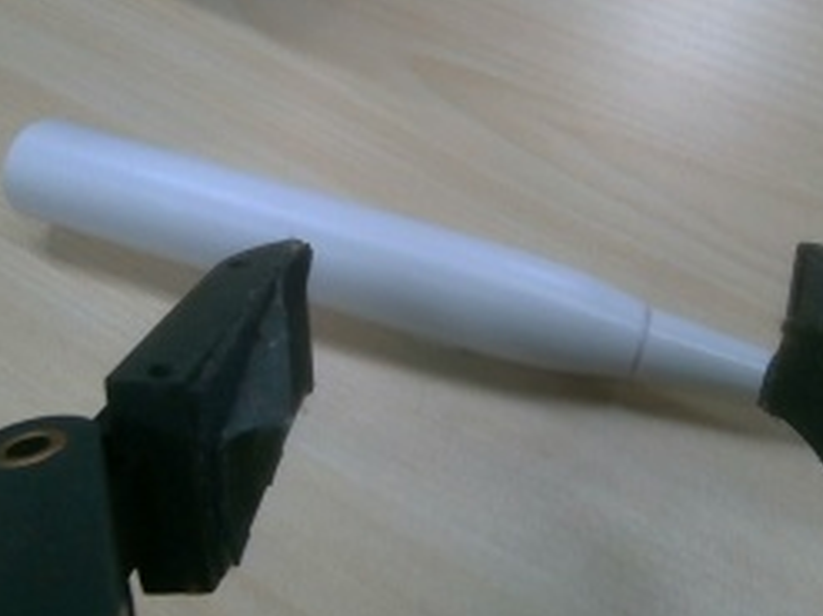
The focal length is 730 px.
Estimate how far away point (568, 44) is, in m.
0.23
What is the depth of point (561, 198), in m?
0.20
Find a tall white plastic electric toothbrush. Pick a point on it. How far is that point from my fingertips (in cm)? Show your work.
Where the fingertips would meet: at (535, 278), depth: about 11.2 cm
Tall white plastic electric toothbrush: at (414, 278), depth: about 15.5 cm
Forward = object depth - fingertip depth = 15.5 - 11.2 = 4.3 cm
Right of the fingertips: about -2.2 cm
Down from the fingertips: about 0.2 cm
Straight-line distance = sqrt(forward^2 + right^2 + down^2) = sqrt(4.3^2 + (-2.2)^2 + 0.2^2) = 4.8 cm
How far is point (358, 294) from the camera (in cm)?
15.8
